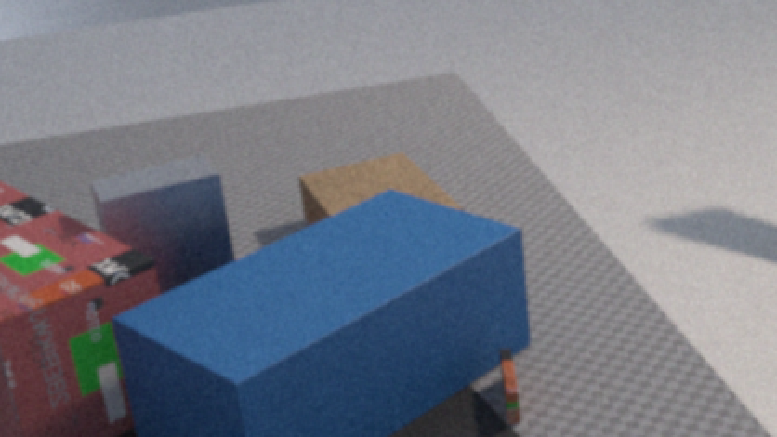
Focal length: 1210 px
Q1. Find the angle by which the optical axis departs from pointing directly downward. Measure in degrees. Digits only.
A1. 66

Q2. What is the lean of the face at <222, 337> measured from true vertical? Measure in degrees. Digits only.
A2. 90

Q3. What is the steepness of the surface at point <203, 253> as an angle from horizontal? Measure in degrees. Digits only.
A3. 90

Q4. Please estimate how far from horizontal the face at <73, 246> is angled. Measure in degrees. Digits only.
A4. 0

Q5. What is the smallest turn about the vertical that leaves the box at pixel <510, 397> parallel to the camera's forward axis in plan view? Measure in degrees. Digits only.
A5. 3

